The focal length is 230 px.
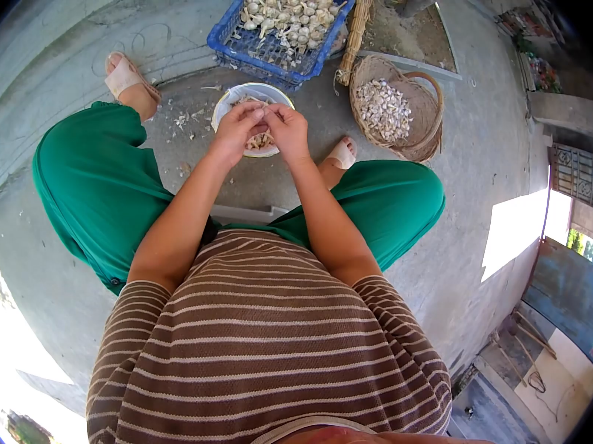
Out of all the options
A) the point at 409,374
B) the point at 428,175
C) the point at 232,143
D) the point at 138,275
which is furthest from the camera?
the point at 428,175

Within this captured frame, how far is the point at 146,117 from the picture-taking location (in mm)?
458

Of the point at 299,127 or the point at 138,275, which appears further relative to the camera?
the point at 299,127

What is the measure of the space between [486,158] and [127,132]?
1863 mm

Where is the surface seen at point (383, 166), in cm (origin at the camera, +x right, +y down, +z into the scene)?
(18.2, -11.7, 44.9)

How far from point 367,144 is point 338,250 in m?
0.64

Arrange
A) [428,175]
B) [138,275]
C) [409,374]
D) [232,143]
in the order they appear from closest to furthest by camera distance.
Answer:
[409,374], [138,275], [232,143], [428,175]

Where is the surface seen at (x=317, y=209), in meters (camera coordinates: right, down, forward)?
(0.036, -0.020, 0.382)

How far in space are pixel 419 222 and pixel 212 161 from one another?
38.3 cm

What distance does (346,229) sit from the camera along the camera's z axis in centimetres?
38.2

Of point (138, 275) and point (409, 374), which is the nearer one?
point (409, 374)

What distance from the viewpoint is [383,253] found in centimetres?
42.5

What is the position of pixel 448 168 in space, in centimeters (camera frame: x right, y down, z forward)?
(83.0, -29.9, 102.6)

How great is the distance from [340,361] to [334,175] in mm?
588

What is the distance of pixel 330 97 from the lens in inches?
29.30

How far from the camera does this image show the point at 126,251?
25.9 cm

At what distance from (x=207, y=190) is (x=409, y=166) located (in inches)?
14.45

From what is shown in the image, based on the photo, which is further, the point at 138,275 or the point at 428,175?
the point at 428,175

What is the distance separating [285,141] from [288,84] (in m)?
0.30

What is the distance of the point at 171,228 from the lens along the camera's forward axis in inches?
11.16

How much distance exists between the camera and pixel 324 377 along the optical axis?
0.17m

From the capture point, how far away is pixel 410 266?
1120 mm

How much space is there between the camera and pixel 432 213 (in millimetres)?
387
